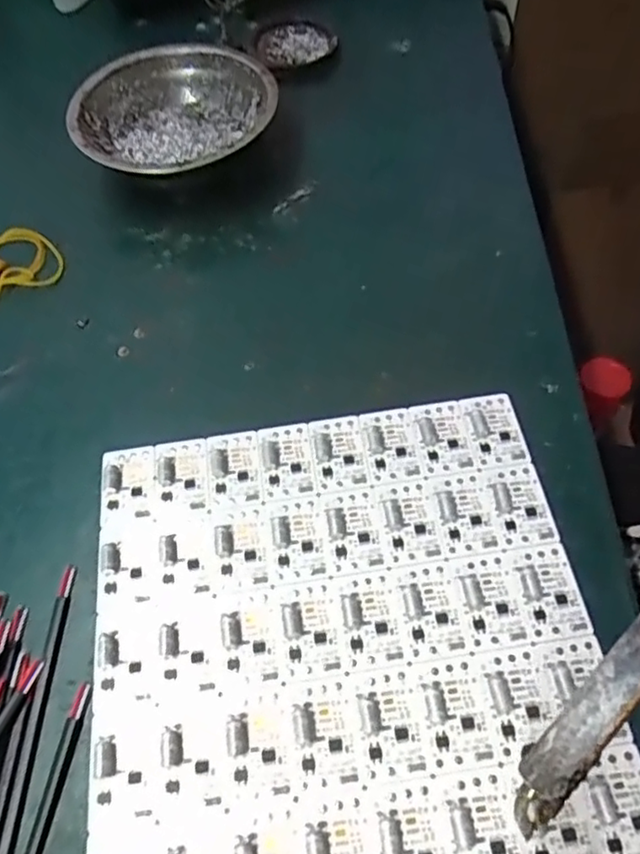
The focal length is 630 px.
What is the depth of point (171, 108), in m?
0.384
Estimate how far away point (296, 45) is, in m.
0.464
